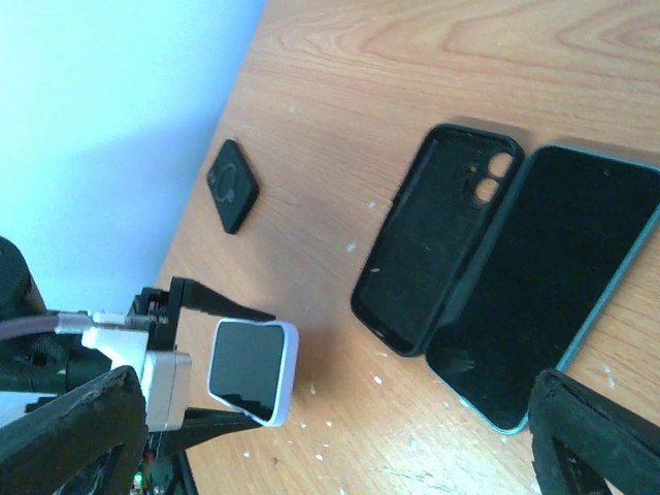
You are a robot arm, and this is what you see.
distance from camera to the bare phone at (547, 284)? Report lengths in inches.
About 8.0 in.

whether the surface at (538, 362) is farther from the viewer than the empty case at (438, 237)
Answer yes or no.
no

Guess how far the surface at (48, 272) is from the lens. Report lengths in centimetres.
Around 69.1 cm.

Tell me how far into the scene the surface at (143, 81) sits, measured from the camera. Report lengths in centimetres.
The camera is 64.9 cm from the surface at (143, 81).

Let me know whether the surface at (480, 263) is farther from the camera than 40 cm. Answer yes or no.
no

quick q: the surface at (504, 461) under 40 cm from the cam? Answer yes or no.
yes

